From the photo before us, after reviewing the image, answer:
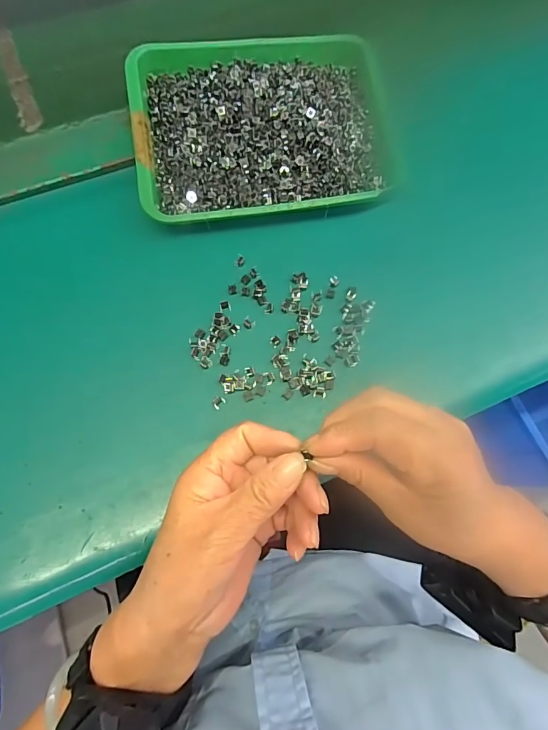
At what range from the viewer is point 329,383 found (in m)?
0.306

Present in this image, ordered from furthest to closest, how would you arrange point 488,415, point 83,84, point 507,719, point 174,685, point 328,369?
point 488,415 → point 83,84 → point 328,369 → point 174,685 → point 507,719

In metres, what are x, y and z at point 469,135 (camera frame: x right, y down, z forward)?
(0.368, -0.432, 0.788)

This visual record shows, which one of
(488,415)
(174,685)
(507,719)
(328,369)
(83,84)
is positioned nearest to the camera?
(507,719)

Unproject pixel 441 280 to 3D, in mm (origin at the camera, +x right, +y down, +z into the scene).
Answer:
(359, -180, 893)

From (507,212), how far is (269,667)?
31.91 inches

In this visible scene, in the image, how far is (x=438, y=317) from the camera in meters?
0.910

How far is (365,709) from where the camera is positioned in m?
0.221

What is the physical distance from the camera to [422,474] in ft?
0.660

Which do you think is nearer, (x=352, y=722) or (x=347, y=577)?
(x=352, y=722)

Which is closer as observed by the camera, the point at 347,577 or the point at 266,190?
the point at 266,190

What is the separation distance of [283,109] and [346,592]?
0.438 meters

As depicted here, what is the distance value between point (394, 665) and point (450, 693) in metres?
0.032

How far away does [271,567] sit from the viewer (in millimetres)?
441

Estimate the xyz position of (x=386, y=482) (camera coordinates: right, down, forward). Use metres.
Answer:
(0.059, 0.061, 0.218)

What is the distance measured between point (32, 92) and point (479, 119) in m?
0.736

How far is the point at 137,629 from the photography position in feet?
0.694

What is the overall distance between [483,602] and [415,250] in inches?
31.25

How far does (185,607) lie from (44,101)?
0.426 metres

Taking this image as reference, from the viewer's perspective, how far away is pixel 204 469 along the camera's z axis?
0.759 feet

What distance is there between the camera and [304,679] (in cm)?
24.4

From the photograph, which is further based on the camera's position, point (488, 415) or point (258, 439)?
point (488, 415)

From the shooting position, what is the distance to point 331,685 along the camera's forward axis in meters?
0.238
